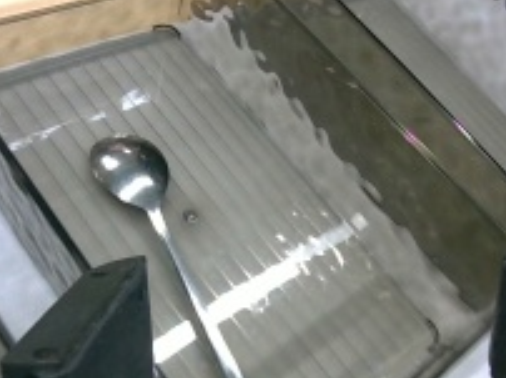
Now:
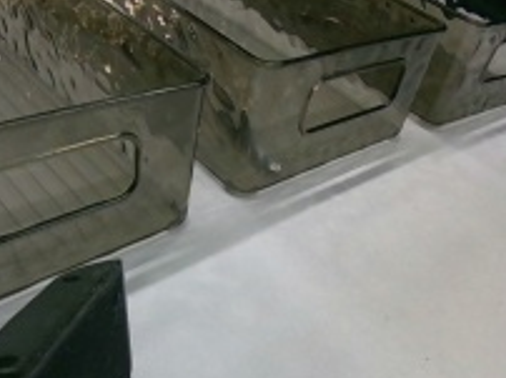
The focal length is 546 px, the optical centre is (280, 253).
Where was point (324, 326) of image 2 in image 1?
out of view
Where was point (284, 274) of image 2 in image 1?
out of view
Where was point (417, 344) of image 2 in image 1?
out of view
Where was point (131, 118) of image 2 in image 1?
out of view
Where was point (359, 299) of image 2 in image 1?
out of view
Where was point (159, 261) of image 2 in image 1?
out of view
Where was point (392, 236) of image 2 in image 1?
out of view
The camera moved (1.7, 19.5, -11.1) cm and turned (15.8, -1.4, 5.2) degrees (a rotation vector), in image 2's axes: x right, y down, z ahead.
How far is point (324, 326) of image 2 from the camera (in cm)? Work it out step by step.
Same point in image 1: out of view, so can't triangulate
Estimated depth: about 23.6 cm
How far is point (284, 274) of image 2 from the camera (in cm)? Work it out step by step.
Same point in image 1: out of view, so can't triangulate
Estimated depth: about 25.5 cm
